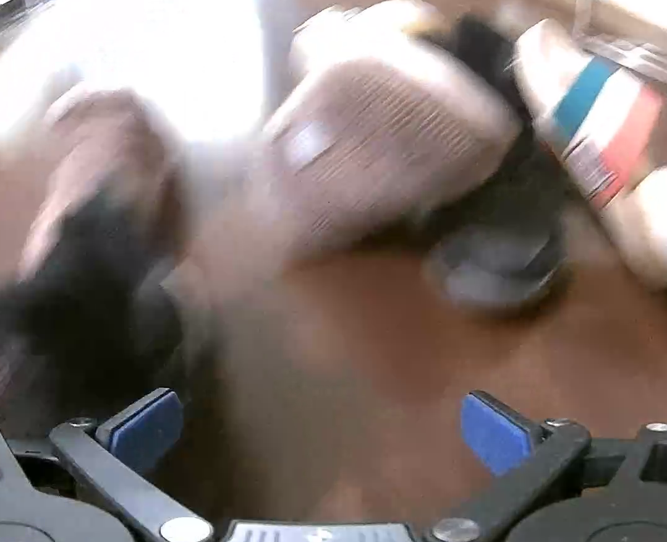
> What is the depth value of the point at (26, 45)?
Approximately 47.7 inches.
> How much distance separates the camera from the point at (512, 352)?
It's 11.4 inches away.
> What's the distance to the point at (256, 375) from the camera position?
Looks like 11.3 inches.
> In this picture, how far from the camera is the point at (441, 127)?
Approximately 8.5 inches.
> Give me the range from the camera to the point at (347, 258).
About 14.2 inches from the camera.
